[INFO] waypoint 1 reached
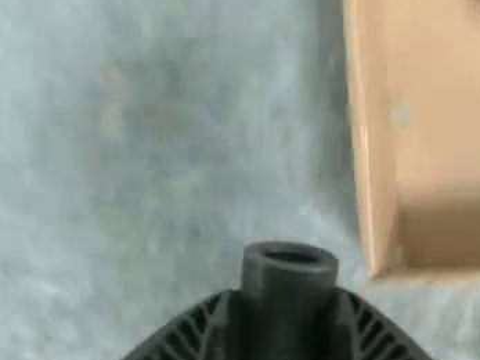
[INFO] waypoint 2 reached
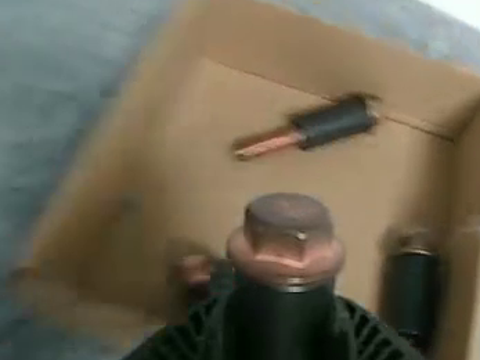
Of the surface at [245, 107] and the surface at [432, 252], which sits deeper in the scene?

the surface at [245, 107]

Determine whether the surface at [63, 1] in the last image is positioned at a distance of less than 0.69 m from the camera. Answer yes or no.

yes

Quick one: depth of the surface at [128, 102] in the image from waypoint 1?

0.287 m

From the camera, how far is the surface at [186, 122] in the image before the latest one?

0.274 m

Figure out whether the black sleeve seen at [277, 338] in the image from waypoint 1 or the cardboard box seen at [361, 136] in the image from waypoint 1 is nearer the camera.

the black sleeve

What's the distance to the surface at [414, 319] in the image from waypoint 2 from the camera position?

0.236 m

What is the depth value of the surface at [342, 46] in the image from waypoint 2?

0.281 m

